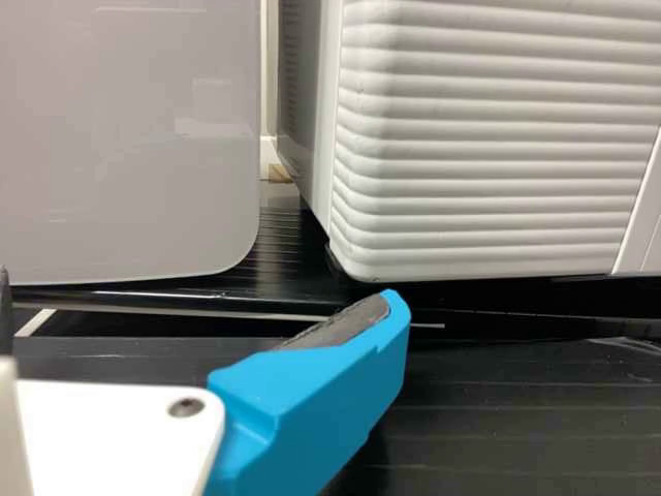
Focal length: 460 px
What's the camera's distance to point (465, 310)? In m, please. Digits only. 0.294
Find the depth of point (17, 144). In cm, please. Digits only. 23.7
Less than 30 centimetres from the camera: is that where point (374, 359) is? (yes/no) Yes.
